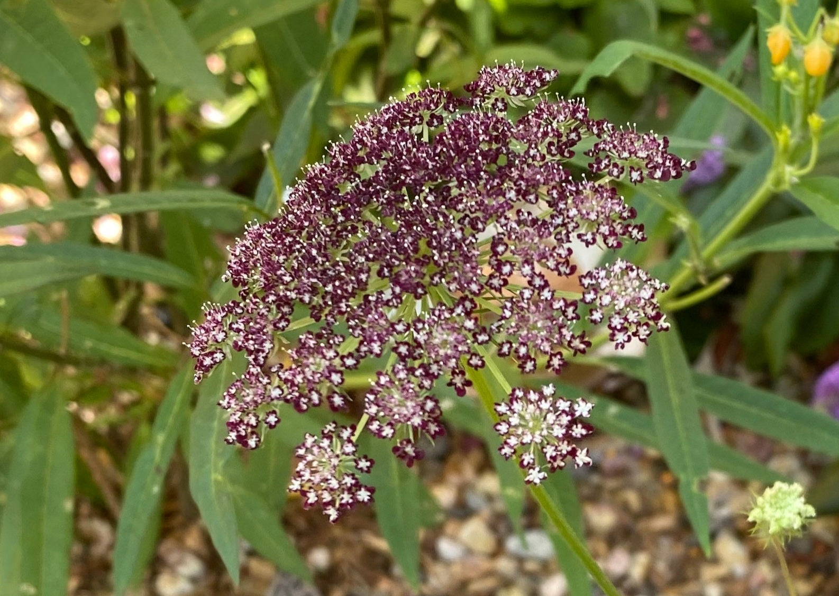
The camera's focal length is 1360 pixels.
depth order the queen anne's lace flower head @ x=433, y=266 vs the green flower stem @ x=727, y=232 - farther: the green flower stem
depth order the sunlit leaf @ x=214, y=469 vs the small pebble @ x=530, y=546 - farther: the small pebble
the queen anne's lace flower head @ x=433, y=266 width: 9.4 centimeters
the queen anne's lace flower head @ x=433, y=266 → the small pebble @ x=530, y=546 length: 25.8 centimeters
